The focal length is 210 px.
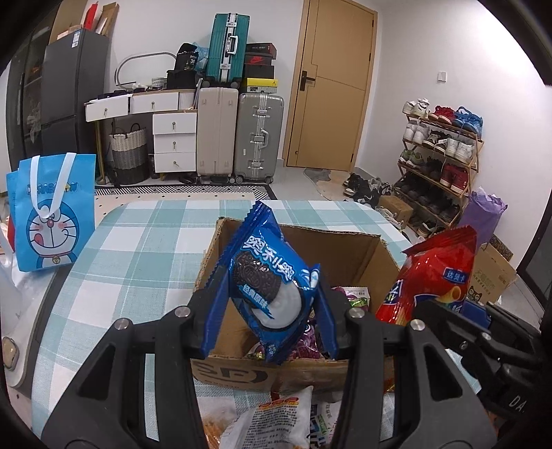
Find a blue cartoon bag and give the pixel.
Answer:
[51,214]

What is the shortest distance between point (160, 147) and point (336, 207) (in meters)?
2.05

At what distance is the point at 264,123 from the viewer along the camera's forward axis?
218.2cm

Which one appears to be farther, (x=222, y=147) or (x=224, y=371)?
(x=222, y=147)

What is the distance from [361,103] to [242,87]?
2.13 metres

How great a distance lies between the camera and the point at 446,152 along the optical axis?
134.9cm

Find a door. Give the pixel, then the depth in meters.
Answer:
[333, 83], 2.730 meters

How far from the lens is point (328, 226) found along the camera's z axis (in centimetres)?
58.5

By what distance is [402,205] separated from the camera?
1.91m

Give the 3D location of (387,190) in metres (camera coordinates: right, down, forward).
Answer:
(1.478, -0.324, 2.369)

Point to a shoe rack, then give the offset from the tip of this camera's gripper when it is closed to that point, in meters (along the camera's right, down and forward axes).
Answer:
[438, 162], offset (1.697, -0.570, 1.453)

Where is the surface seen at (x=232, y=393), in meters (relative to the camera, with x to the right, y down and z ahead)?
(-0.047, 0.222, 0.195)

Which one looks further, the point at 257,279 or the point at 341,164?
the point at 341,164

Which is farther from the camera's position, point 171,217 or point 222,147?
point 222,147

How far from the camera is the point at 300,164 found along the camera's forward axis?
331.4 cm

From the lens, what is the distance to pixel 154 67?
170.6cm

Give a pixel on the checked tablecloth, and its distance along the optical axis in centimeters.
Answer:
[138,249], 39.8 centimeters

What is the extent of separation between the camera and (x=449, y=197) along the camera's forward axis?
1581 millimetres

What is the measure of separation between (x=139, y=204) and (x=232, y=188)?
5.981ft

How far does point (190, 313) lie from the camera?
0.233 ft

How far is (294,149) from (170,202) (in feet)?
9.32
